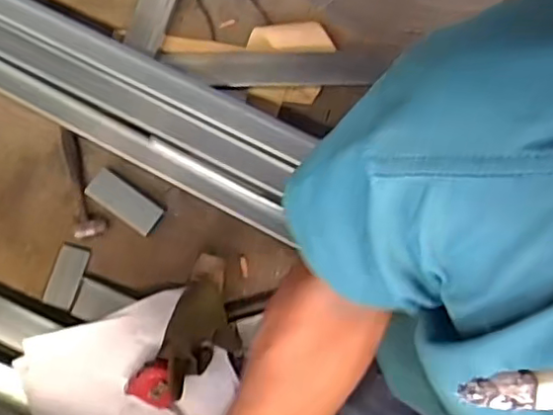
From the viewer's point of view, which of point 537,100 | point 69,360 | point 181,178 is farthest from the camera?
point 181,178

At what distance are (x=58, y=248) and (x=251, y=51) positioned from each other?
0.465 meters

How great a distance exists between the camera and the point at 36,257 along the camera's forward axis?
1039 mm

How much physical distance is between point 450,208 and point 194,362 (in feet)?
2.488

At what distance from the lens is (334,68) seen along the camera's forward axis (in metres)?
1.083

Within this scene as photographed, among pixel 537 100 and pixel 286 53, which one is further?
pixel 286 53

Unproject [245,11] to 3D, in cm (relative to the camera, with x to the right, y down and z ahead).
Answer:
(-5.6, -35.5, 113.5)

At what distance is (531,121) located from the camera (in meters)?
0.221

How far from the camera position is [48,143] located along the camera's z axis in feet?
3.450

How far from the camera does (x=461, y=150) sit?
0.788ft

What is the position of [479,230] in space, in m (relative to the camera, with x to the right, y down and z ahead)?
(0.082, 0.009, 0.258)

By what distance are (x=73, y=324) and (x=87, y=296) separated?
0.157 ft

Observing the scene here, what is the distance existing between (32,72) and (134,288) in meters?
0.395

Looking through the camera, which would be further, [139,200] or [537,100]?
[139,200]

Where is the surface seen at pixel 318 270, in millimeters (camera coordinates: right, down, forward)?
(28, 43, 429)

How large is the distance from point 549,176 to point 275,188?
80.2cm

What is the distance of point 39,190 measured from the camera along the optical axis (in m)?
1.053

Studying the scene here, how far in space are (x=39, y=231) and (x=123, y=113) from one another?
24.3 cm

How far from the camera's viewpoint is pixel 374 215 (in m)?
0.300

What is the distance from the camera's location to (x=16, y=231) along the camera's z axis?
1.047 meters

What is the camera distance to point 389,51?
1070mm

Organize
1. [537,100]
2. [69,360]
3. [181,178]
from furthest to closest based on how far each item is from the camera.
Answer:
[181,178] → [69,360] → [537,100]

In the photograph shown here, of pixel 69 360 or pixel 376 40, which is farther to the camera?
pixel 376 40
